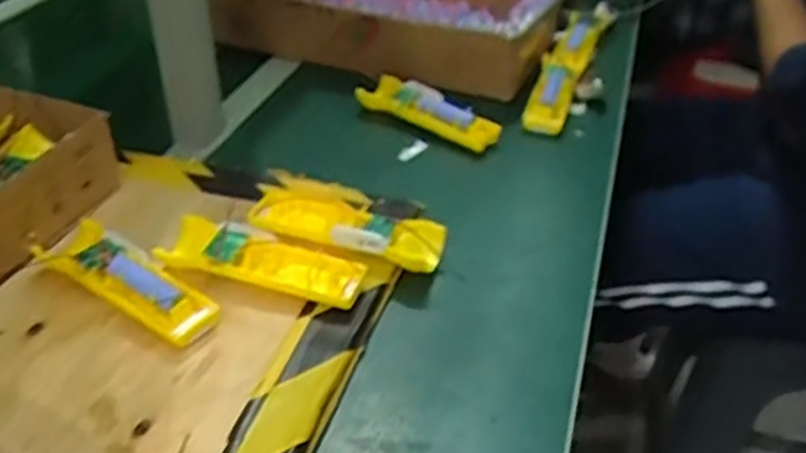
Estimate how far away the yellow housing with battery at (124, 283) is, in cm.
60.9
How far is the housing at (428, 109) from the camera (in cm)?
87.2
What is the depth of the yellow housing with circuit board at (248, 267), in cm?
63.6
